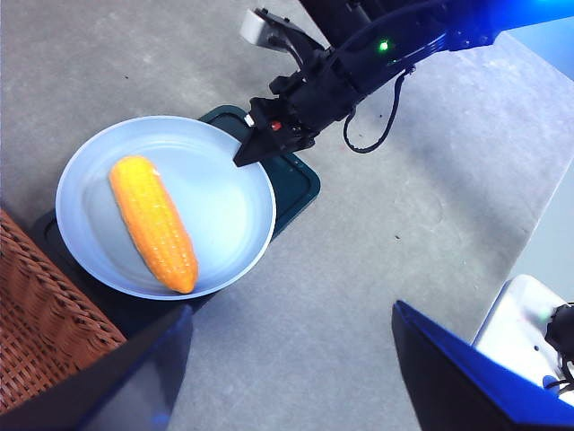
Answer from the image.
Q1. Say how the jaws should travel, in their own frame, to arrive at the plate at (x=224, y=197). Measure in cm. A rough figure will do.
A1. Left: 8 centimetres, down: 7 centimetres, forward: 32 centimetres.

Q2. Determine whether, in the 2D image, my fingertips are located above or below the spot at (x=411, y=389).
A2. In the 2D image, the fingertips are above the spot at (x=411, y=389).

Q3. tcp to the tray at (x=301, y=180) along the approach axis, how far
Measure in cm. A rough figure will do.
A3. About 37 centimetres.

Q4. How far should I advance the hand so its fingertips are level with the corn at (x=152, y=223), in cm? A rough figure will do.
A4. About 24 centimetres.

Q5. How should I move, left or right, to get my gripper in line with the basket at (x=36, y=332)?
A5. Left.

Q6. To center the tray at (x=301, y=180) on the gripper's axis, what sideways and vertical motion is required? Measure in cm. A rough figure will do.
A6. Right: 1 centimetre, down: 6 centimetres.

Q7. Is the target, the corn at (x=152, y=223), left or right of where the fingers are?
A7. Left.

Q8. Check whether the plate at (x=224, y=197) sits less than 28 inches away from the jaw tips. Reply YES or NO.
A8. YES.

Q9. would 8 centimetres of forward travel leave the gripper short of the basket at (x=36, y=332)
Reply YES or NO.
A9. YES.

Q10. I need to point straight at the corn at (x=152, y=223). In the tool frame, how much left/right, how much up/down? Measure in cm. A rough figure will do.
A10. Left: 13 centimetres, down: 7 centimetres.

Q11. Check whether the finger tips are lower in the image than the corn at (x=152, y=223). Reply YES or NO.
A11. YES.

